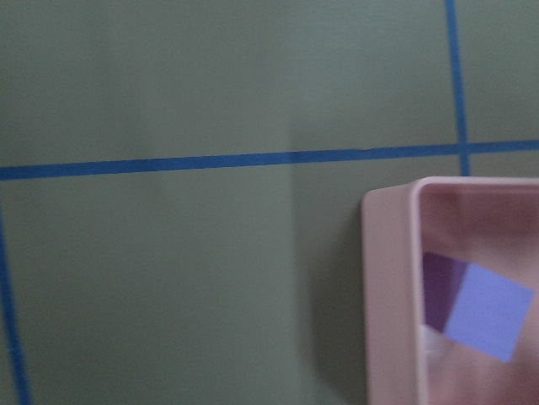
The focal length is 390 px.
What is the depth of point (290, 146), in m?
0.336
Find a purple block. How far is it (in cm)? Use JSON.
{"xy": [477, 307], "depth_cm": 35.6}
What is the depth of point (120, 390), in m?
0.326
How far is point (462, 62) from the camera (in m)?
0.352
